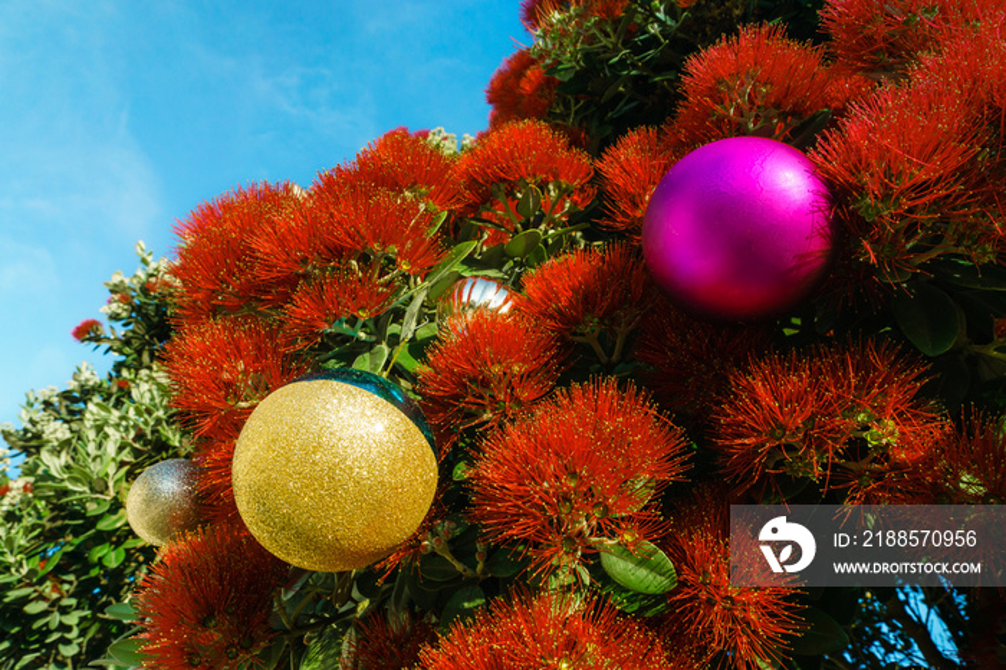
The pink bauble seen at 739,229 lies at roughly 0.313 metres from the camera.
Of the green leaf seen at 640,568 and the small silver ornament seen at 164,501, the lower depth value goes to the green leaf.
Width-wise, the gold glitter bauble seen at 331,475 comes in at 0.079 metres.
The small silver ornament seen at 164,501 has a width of 0.064 metres.
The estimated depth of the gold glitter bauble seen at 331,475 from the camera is 0.272 metres.
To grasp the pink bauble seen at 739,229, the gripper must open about 0.082 metres.
